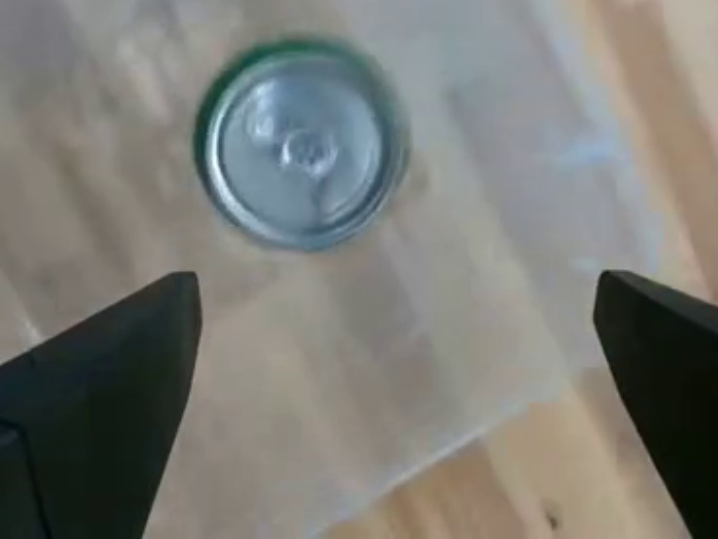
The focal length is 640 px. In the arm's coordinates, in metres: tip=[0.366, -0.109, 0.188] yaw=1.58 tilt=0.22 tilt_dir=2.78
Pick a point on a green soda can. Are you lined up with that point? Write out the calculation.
Green soda can: pixel (299, 147)
Where the gripper would land: (363, 215)
Gap right in the picture: about -0.018 m
Gap up in the picture: about 0.020 m
Picture right, in the arm's axes = (cos(yaw), sin(yaw)) = (cos(1.58), sin(1.58)) = (-0.009, 1.000)
Picture up, in the arm's axes = (-sin(yaw), cos(yaw)) = (-1.000, -0.009)
Move = gap right * picture right + gap up * picture up = -0.018 * (-0.009, 1.000) + 0.020 * (-1.000, -0.009) = (-0.020, -0.018) m
New position = tip + move = (0.366, -0.109) + (-0.020, -0.018) = (0.346, -0.127) m
Length of the move = sqrt((-0.020)^2 + (-0.018)^2) = 0.027 m
Lined up (within 0.02 m)? 0.027 >= 0.02, so no
